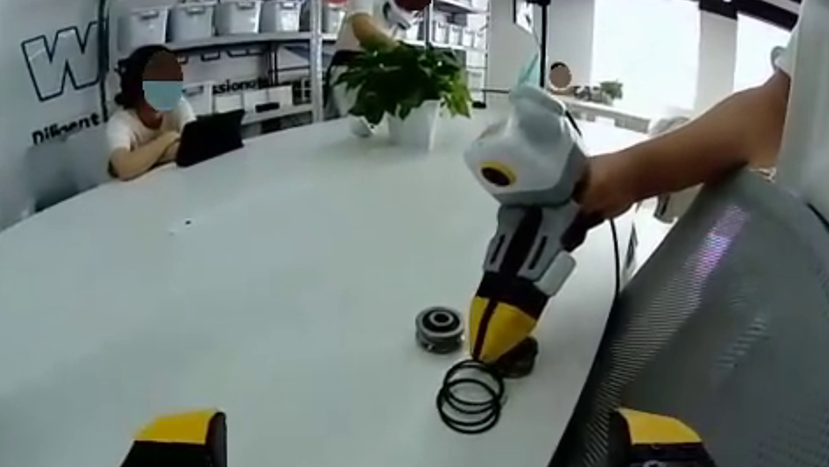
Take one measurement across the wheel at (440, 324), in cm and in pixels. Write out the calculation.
Real size ≈ 4.2 cm
Edge pixels: (440, 305), (440, 353)
Size in pixels = 353 - 305 = 48 px
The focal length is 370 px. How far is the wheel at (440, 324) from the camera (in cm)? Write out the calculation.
Depth = focal length * real size / size in pixels = 370 * 4.2 / 48 = 32.4 cm
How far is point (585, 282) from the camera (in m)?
0.402
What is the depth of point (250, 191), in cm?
65.1
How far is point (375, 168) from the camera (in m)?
0.783
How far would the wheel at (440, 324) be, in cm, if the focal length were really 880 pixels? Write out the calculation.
Depth = focal length * real size / size in pixels = 880 * 4.2 / 48 = 77.0 cm
